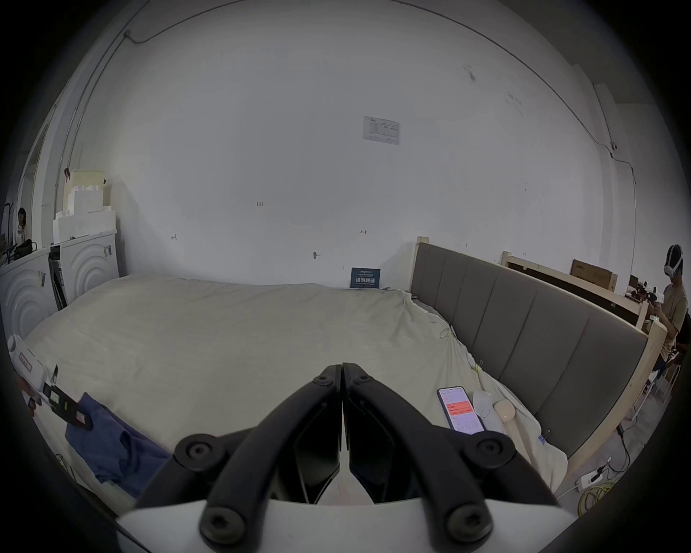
Compare the depth of the point at column 419, row 438 and the point at column 486, row 168. Which is farther?
Answer:
Farther: the point at column 486, row 168
Compare the depth of the point at column 433, row 335 and the point at column 358, row 294. Which is farther?
Answer:
Farther: the point at column 358, row 294
Compare the depth of the point at column 380, row 99 and the point at column 482, row 277. Which is farther?
Answer:
Farther: the point at column 380, row 99
Estimate the camera's range to the point at column 437, row 411.
Answer:
It's 37.4 centimeters away.
What is the direct line distance between the point at column 358, row 294 and the point at column 419, row 438?
Answer:
Best guess: 104.3 centimeters.
